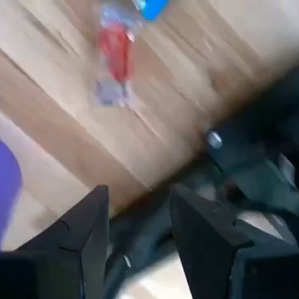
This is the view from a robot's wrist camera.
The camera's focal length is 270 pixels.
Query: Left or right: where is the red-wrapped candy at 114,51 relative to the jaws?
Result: Left.
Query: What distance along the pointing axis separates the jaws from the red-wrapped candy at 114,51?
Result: Roughly 126 mm.
